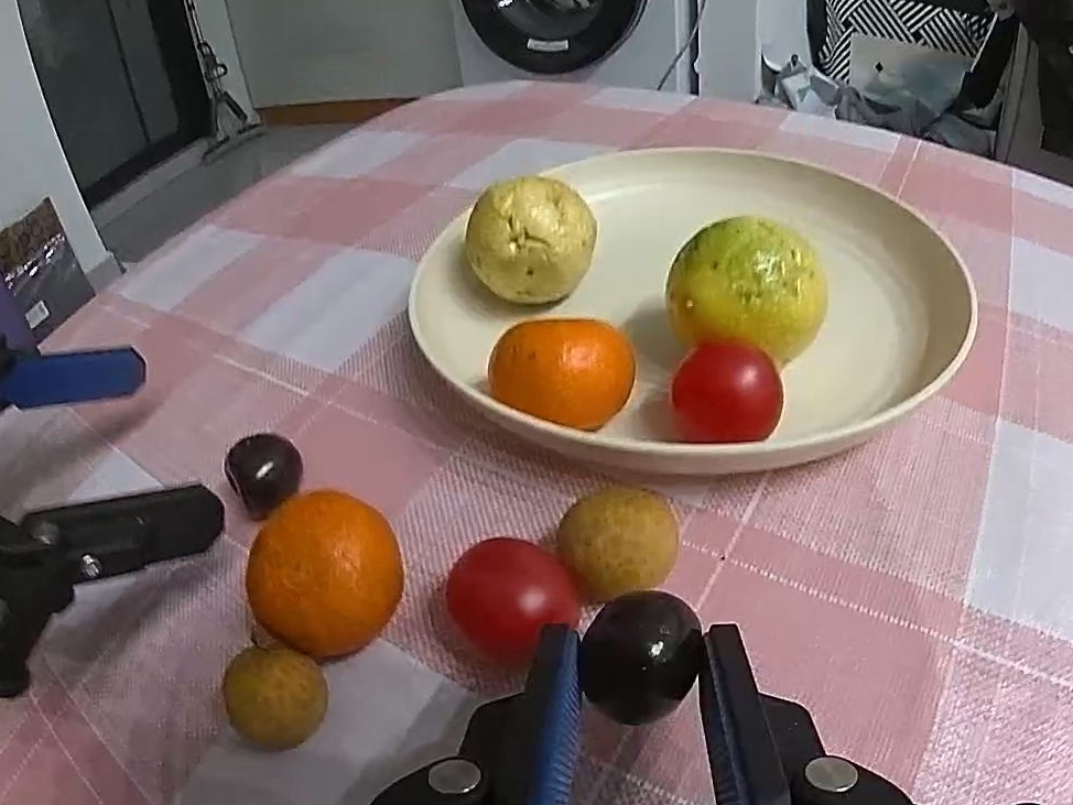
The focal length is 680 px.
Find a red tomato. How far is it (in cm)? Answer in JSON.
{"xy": [509, 599], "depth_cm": 14.6}
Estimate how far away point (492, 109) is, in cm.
45.1
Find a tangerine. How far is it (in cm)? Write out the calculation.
Position in the image: (564, 373)
Edges: (490, 355), (635, 384)
Apparent span = sqrt((635 - 490)^2 + (384 - 355)^2) = 148 px
Real span: about 4.3 cm
Distance = focal length * real span / apparent span = 680 * 4.3 / 148 = 19.8 cm
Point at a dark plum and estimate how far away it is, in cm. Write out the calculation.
Position in the image: (639, 643)
Edges: (600, 710), (680, 601)
Apparent span = sqrt((680 - 600)^2 + (710 - 601)^2) = 135 px
Real span: about 2.5 cm
Distance = focal length * real span / apparent span = 680 * 2.5 / 135 = 12.6 cm
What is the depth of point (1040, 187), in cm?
33.7
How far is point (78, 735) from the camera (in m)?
0.143
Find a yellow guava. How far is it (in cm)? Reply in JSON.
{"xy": [531, 241], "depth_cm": 22.4}
